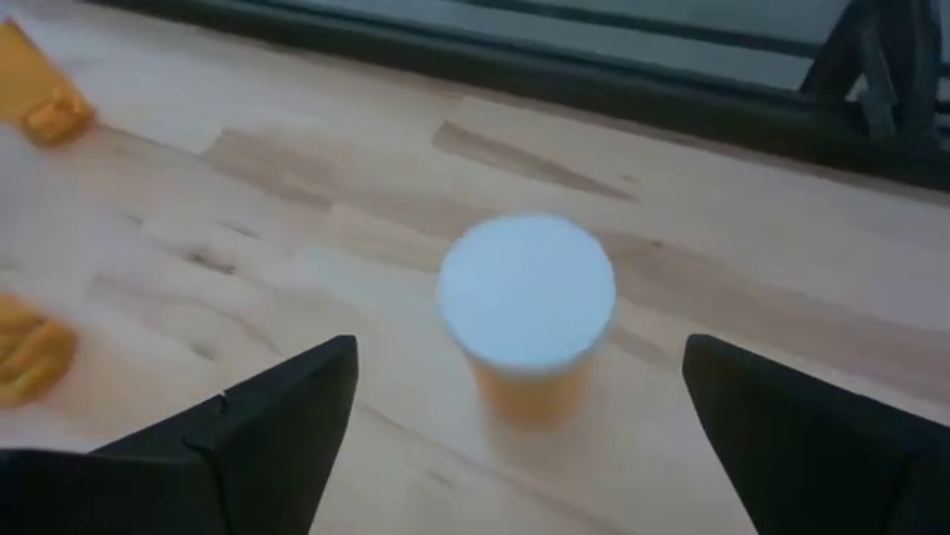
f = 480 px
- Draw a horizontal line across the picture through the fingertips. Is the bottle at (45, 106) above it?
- Yes.
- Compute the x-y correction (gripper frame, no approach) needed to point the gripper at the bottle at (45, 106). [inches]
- It's 9.8 in to the left and 1.9 in up.
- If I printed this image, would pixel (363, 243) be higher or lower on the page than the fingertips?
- In the image, pixel (363, 243) appears higher than the fingertips.
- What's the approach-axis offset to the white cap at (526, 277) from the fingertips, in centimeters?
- Roughly 1.8 cm.
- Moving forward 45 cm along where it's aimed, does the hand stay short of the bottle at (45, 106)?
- No
